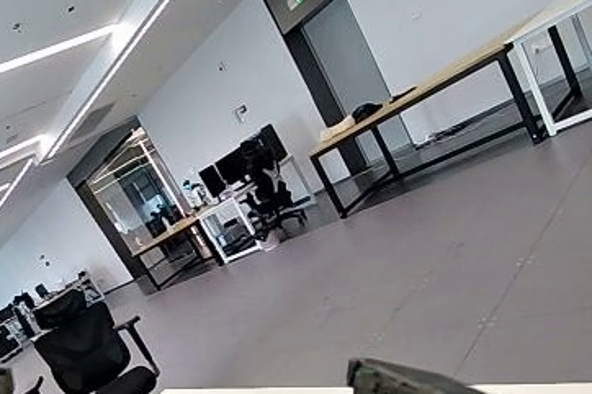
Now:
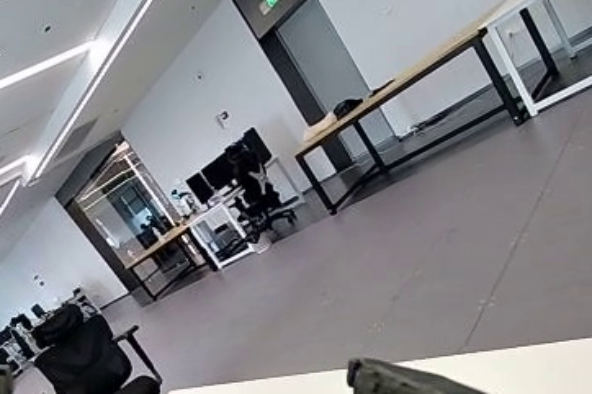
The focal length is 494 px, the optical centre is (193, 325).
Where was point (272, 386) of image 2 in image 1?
out of view
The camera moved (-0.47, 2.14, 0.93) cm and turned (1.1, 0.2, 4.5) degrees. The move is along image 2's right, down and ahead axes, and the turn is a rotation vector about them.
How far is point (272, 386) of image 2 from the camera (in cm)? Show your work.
Match in image 1: out of view, so can't triangulate
Depth by eye ≈ 69.5 cm
